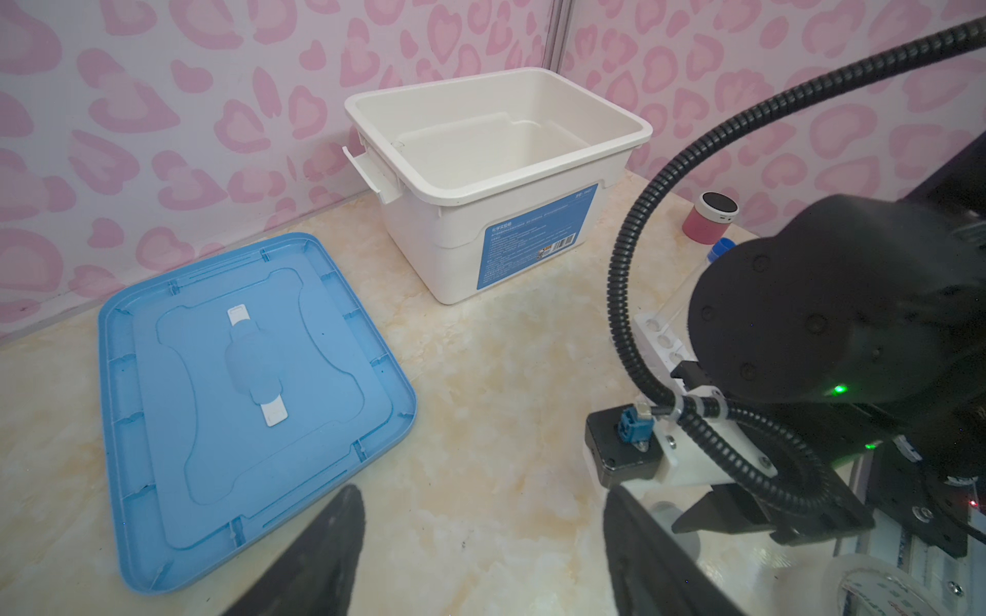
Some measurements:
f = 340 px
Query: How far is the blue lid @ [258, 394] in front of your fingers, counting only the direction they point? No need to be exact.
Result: Approximately 22cm.
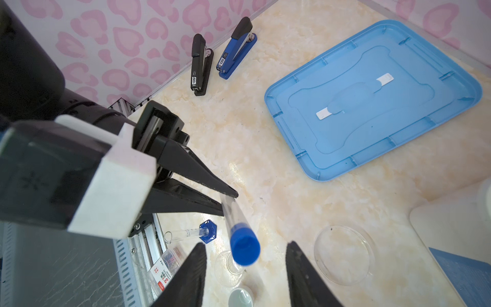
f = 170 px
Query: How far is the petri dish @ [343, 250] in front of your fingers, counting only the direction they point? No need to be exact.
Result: Approximately 13cm.
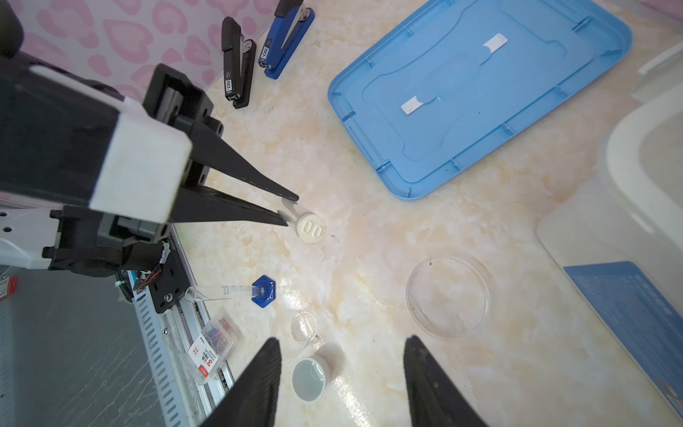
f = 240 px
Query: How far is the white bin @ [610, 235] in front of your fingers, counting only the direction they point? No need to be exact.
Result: Approximately 8cm.
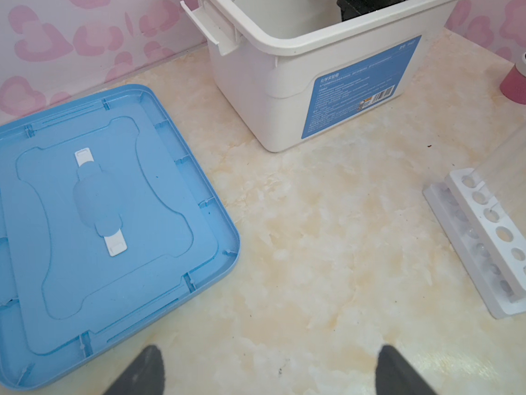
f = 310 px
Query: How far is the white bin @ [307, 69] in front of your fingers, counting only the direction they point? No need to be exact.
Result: Approximately 28cm.
